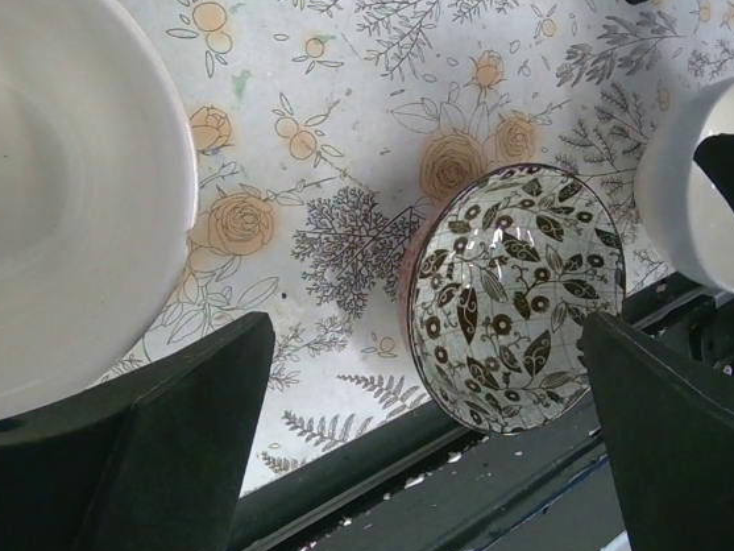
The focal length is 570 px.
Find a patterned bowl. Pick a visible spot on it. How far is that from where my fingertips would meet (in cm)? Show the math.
Where the fingertips would meet: at (430, 317), depth ≈ 14.9 cm
Patterned bowl: at (515, 269), depth ≈ 29.3 cm
Ahead = object depth − fingertip depth = 29.3 − 14.9 = 14.4 cm
Right of the fingertips ≈ 4.2 cm
Down from the fingertips ≈ -0.7 cm
Total distance = √(ahead² + right² + down²) = √(14.4² + 4.2² + (-0.7)²) = 15.0 cm
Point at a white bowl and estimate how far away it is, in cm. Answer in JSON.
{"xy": [38, 160], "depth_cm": 17.2}
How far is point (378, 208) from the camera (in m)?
0.27
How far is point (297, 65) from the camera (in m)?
0.24
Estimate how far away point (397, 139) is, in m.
0.27
